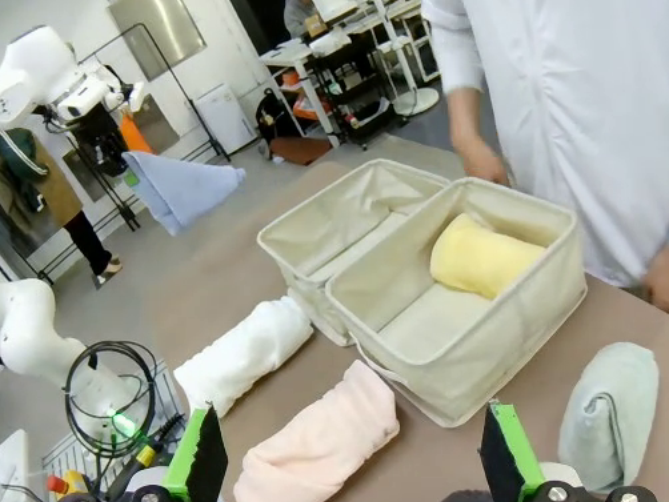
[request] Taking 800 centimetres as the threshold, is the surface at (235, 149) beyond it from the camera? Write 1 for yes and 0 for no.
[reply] 0
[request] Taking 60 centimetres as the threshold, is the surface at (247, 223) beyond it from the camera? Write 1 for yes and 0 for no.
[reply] 1
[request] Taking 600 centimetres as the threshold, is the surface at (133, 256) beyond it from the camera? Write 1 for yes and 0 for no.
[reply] 0
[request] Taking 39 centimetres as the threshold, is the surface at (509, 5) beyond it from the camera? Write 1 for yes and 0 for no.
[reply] 1
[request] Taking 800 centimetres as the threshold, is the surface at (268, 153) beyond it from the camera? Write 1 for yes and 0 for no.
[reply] 0
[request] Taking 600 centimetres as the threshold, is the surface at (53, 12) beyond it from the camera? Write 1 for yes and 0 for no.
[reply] 0
